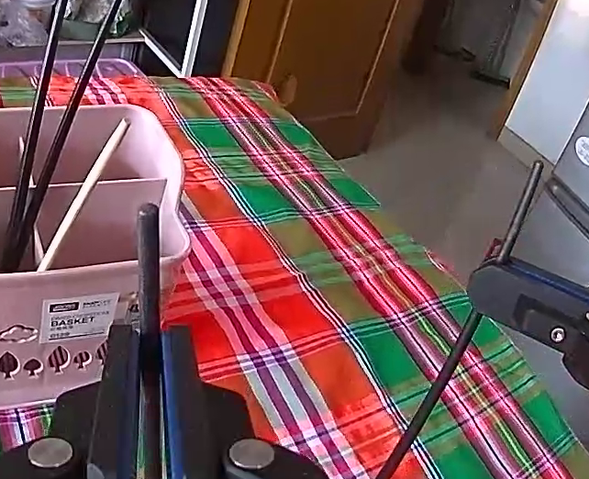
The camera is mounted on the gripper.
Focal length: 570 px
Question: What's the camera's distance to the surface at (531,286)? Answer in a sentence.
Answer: The picture puts the surface at (531,286) at a depth of 18.6cm.

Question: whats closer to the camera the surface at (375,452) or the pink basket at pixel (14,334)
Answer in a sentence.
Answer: Looking at the surface at (375,452) and the pink basket at pixel (14,334), what sits nearer the lens is the pink basket at pixel (14,334).

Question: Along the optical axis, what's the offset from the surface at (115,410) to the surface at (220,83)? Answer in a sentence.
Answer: In this image, the surface at (220,83) is behind the surface at (115,410) by roughly 61.2cm.

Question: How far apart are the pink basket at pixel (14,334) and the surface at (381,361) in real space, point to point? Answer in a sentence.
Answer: Going straight from the pink basket at pixel (14,334) to the surface at (381,361) covers 26.2cm.

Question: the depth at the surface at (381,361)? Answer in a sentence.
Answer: From the lens, the surface at (381,361) is about 41.3cm away.

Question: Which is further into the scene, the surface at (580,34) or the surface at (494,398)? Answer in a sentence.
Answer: Of the surface at (580,34) and the surface at (494,398), the more remote from the camera is the surface at (580,34).

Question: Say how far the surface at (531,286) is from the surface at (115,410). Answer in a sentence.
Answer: Between the surface at (531,286) and the surface at (115,410), the distance is 15.0cm.

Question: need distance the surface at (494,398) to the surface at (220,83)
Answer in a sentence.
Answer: Going straight from the surface at (494,398) to the surface at (220,83) covers 49.8cm.

